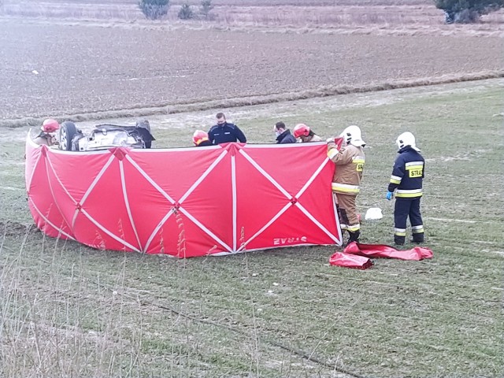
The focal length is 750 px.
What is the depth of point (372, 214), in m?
12.391
